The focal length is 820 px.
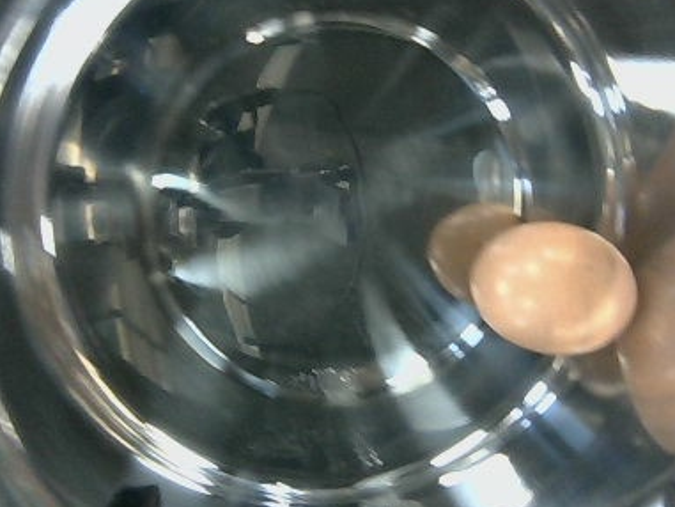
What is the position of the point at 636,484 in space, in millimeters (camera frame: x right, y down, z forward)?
(82, 63, 229)

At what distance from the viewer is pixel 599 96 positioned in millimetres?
260

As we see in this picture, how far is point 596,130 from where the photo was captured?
0.266 m

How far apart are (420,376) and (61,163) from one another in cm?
14.4

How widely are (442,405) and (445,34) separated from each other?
129 mm

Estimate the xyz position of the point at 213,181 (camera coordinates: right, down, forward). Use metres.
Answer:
(-0.042, -0.024, 0.274)

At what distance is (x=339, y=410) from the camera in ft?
0.958

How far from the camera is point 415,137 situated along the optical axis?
11.17 inches

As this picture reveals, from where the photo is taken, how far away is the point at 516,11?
0.854ft

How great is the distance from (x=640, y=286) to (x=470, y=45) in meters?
0.096

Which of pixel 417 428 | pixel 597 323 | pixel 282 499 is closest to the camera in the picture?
pixel 597 323

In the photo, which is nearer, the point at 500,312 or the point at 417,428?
the point at 500,312

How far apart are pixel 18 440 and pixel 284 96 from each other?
0.434 ft

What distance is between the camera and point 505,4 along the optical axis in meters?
0.260

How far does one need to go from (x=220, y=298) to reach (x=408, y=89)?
9.7 centimetres

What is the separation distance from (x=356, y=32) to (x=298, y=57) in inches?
0.84

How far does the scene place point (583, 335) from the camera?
0.817 ft

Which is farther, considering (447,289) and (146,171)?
(447,289)

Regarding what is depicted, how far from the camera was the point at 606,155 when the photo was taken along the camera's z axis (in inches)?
10.47

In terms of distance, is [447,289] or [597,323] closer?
[597,323]

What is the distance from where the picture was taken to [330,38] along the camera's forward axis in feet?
0.883

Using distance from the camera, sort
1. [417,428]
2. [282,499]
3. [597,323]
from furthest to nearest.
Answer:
[417,428]
[282,499]
[597,323]

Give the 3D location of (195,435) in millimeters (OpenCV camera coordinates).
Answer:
(-46, 59, 272)
